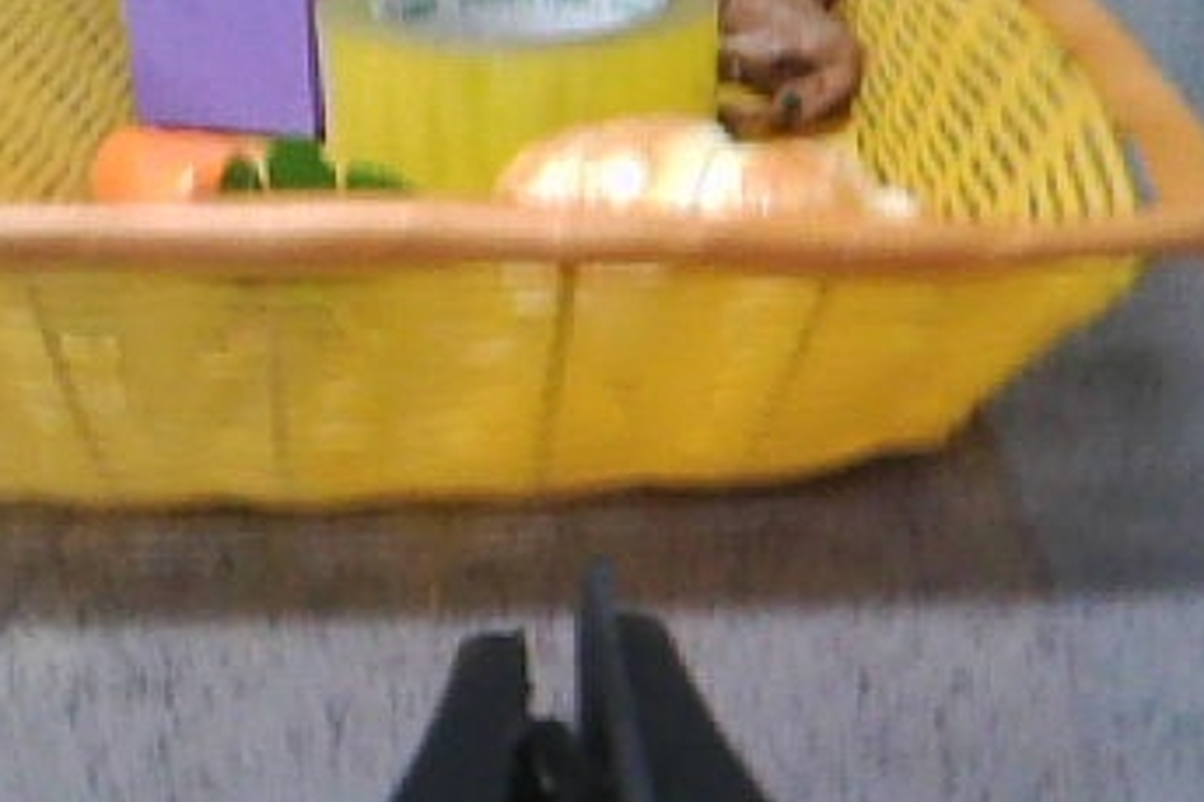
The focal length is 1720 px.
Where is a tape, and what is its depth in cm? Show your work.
Pixel: (449, 64)
Endpoints: (325, 92), (716, 60)
Size in the image = √((716 − 325)² + (92 − 60)²) = 392 px
True size ≈ 10.3 cm
Depth = focal length × true size ÷ size in the image = 1720 × 10.3 ÷ 392 = 45.2 cm
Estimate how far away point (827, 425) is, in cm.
30.3
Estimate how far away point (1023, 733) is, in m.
0.268
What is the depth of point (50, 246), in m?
0.264
